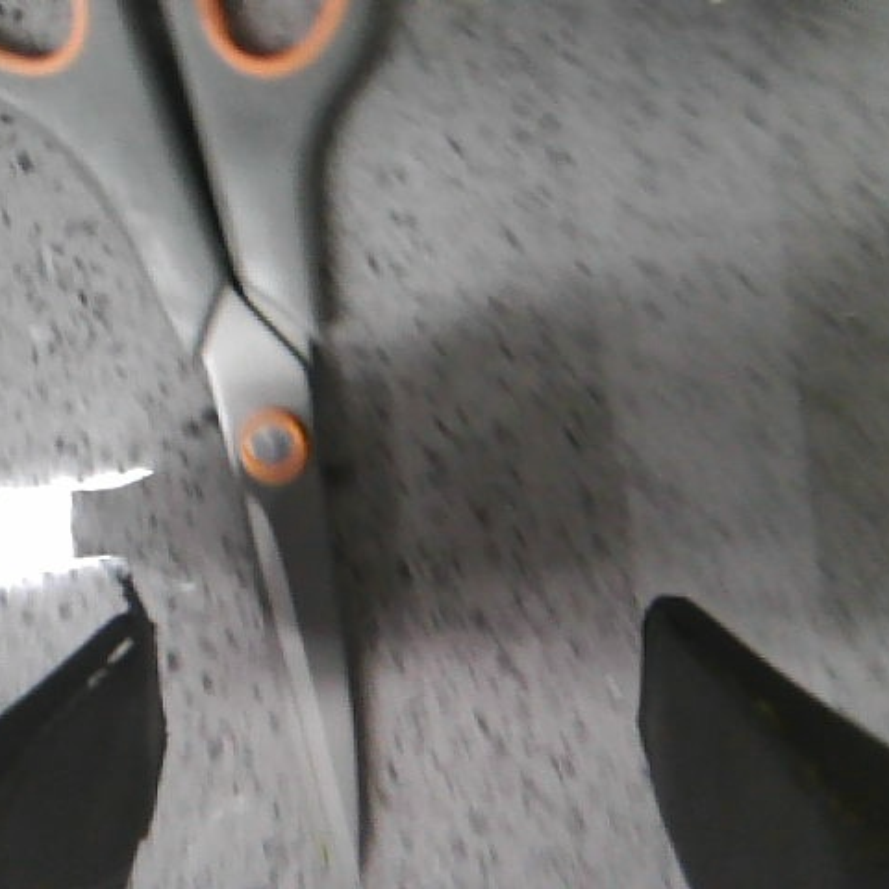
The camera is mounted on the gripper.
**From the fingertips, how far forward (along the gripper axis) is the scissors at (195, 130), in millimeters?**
About 46 mm along the axis.

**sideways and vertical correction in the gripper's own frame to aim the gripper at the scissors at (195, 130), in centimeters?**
Go 3.1 cm left and 6.4 cm up.

